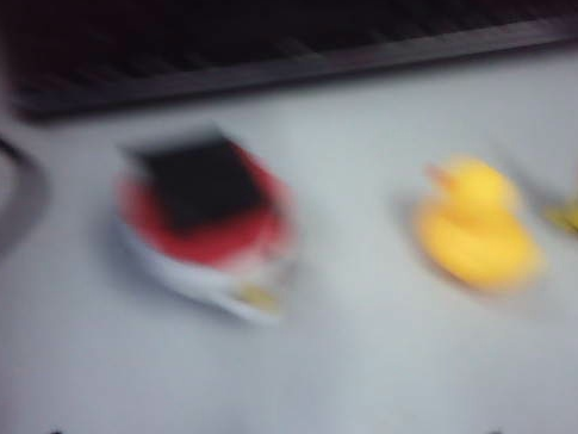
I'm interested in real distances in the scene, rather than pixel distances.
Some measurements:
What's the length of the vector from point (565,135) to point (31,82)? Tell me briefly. Around 27.6 cm.
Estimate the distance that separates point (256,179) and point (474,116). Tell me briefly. approx 17.2 cm
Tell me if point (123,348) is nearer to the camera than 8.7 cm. no
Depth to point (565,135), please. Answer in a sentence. It's about 30.3 cm away.
